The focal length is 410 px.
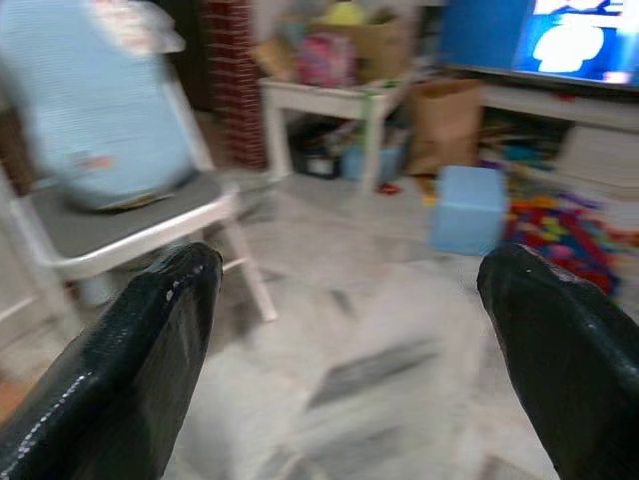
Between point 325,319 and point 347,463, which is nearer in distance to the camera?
point 347,463

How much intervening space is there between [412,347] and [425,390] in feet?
0.40

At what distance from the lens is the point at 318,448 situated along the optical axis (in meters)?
0.83

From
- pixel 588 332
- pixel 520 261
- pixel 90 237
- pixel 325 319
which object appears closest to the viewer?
pixel 588 332

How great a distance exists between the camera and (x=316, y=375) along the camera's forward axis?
3.169ft

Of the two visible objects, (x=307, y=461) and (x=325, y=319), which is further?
(x=325, y=319)

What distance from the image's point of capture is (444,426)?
2.813 feet

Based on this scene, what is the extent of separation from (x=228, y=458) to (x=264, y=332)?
32.2 centimetres

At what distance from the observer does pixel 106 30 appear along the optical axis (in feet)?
2.73

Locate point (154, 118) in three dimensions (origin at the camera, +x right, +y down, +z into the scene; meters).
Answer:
(-0.343, -0.246, 0.858)

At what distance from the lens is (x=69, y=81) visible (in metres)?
0.80

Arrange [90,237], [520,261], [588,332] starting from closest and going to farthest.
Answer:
[588,332], [520,261], [90,237]

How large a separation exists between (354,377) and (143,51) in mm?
865

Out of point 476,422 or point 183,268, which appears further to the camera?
point 476,422

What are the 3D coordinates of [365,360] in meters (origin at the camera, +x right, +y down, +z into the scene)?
(0.121, 0.307, 0.995)

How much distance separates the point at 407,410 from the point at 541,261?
0.90m

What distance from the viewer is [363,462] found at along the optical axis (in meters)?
0.81

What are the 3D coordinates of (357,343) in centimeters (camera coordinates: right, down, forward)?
(10.6, 27.7, 103.8)

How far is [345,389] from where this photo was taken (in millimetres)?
934

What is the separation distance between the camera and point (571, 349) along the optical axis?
0.218ft

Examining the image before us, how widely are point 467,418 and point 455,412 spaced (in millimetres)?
26

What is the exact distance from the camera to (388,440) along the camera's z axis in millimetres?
840

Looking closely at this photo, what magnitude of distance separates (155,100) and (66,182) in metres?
0.25
